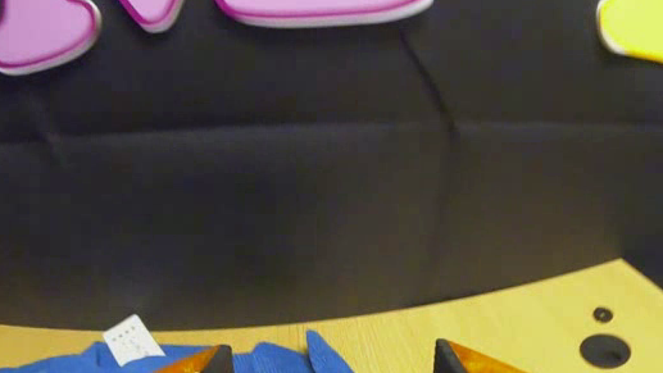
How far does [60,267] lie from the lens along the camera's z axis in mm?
336

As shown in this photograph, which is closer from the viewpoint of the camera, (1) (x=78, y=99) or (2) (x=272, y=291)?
(1) (x=78, y=99)

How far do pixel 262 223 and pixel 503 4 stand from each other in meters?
0.281

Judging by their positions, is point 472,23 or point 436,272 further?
point 436,272

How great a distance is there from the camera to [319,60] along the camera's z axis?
0.281 m

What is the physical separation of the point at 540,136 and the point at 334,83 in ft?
0.635

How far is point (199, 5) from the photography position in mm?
251

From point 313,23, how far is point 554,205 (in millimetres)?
307

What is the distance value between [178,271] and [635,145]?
0.496m

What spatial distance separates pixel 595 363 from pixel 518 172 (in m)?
0.221

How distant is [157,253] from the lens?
34.2cm

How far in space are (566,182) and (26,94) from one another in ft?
1.648

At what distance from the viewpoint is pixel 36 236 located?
317mm

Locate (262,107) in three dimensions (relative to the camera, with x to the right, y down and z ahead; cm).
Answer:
(-5.1, -6.6, 29.3)

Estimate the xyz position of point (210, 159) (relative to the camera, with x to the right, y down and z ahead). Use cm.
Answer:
(-9.3, -2.4, 30.8)

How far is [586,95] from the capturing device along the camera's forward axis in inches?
12.49

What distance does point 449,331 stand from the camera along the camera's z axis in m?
0.369

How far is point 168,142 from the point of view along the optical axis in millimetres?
297

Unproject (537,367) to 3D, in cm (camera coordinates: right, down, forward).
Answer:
(18.7, 18.3, 30.2)

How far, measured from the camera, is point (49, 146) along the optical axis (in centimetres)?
28.1

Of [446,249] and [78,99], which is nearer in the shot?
[78,99]
